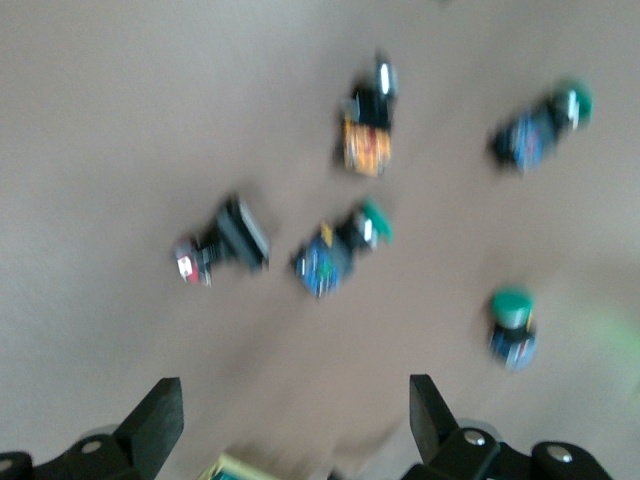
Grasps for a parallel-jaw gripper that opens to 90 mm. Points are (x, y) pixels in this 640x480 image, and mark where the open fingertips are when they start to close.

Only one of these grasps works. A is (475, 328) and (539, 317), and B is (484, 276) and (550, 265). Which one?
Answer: A

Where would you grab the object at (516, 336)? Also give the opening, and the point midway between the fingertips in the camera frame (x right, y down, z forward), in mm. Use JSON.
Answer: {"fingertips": [[475, 345], [535, 306]], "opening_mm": 77, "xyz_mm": [191, 87, 400]}

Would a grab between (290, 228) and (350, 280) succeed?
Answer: Yes

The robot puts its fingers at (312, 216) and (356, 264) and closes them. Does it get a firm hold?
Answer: Yes

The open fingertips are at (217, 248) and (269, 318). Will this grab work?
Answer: No

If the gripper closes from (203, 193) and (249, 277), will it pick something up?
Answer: Yes

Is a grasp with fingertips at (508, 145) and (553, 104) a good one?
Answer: No

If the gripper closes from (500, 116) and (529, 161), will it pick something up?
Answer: Yes

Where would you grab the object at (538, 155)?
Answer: [[497, 165], [569, 92]]

